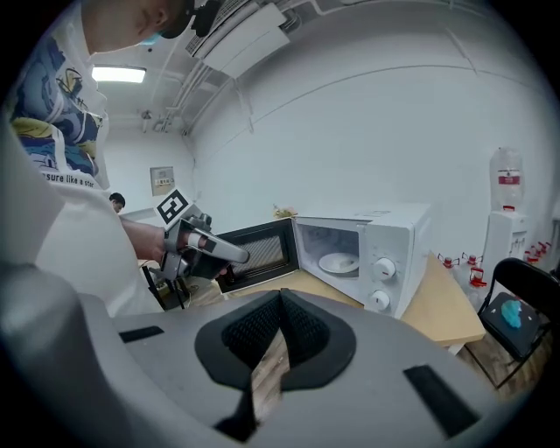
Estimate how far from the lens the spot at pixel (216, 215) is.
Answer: 2.20 meters, roughly.
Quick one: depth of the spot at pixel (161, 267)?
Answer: Its depth is about 0.18 meters.
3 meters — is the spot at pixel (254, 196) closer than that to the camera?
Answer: yep
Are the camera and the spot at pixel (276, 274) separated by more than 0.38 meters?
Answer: yep
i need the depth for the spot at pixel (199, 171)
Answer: Roughly 2.27 meters from the viewpoint.
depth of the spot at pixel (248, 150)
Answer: Maybe 1.52 meters.
